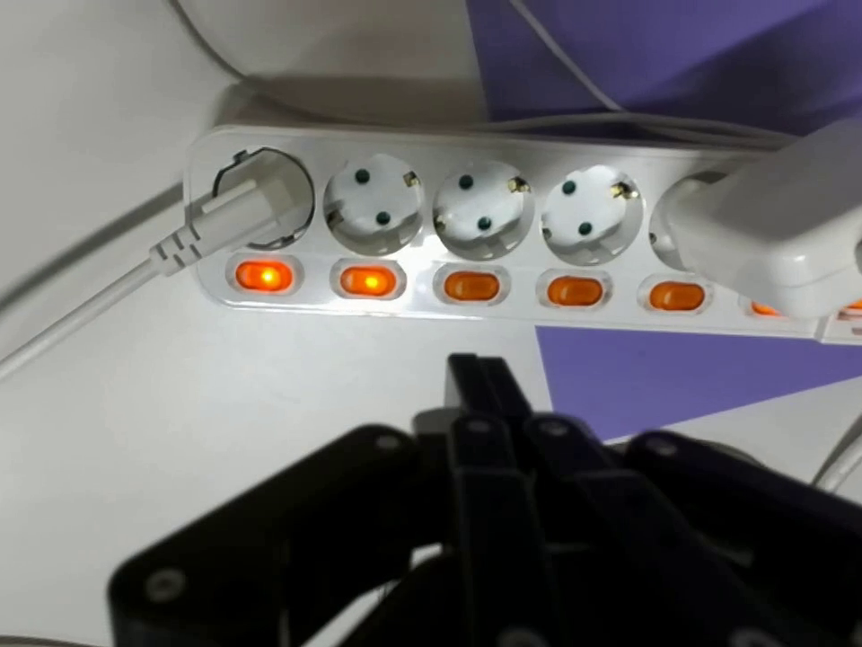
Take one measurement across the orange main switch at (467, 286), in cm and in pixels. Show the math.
Actual size ≈ 2.3 cm
Edge pixels: (444, 286), (500, 286)
Size in the image = 500 − 444 = 56 px
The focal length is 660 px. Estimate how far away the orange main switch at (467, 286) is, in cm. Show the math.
Depth = focal length × actual size / size in the image = 660 × 2.3 / 56 = 27.1 cm
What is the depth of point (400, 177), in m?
0.265
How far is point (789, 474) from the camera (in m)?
0.346
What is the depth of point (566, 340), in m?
0.318
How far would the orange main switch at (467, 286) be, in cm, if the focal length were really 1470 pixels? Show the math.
Depth = focal length × actual size / size in the image = 1470 × 2.3 / 56 = 60.4 cm
